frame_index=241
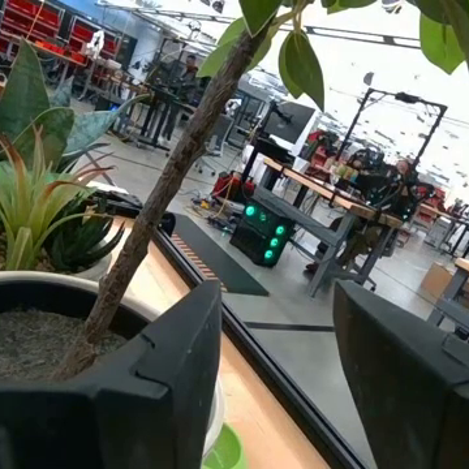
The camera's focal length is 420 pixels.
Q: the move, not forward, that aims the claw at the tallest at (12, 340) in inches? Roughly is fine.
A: Left by 4 in, down by 2 in.
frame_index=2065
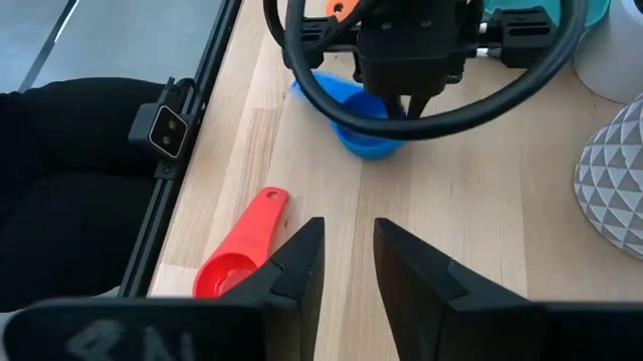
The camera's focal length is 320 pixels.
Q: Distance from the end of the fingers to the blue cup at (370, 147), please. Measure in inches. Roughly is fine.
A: 7 in.
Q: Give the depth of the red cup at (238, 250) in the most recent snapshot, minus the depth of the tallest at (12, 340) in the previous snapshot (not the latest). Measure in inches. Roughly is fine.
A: 3 in.
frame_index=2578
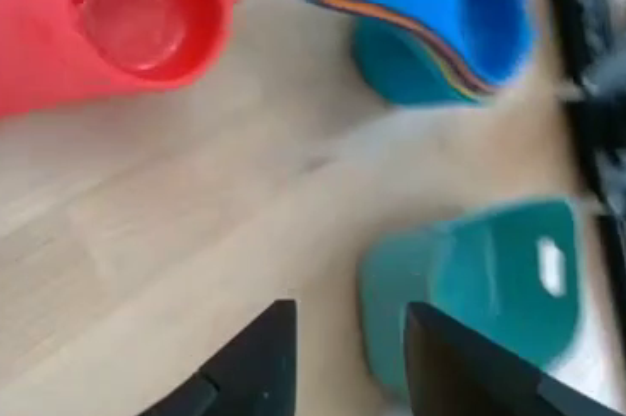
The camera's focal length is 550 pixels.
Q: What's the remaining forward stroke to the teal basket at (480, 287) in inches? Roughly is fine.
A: 9 in.
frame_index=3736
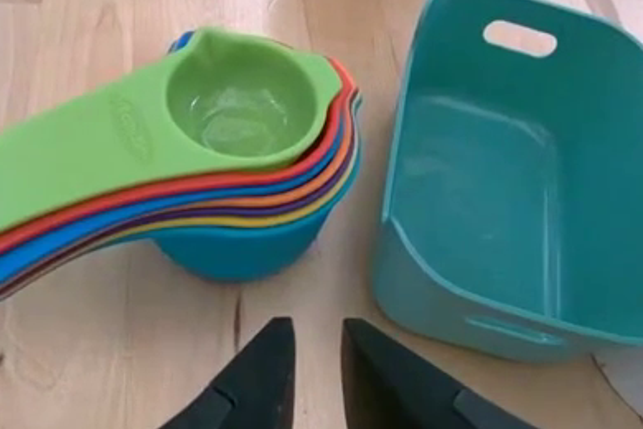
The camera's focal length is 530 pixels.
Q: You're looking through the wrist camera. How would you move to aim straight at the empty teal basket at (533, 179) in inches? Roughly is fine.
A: Right by 5 in, up by 0 in.
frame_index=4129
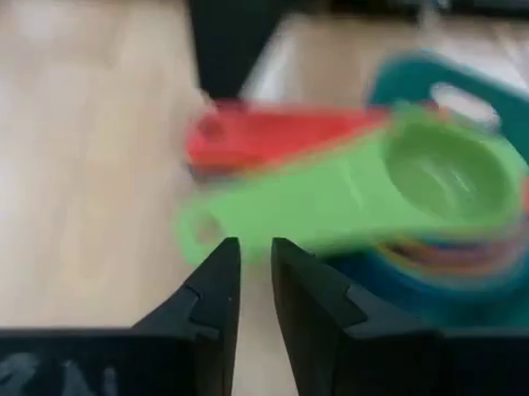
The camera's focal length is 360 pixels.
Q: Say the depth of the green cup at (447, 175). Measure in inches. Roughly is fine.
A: 5 in.
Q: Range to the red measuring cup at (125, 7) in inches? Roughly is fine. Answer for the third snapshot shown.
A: 8 in.
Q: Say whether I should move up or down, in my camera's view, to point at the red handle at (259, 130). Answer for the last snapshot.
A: Up.
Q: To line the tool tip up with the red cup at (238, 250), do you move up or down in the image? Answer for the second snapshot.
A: Down.
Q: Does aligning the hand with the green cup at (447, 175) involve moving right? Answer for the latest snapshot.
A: Yes.
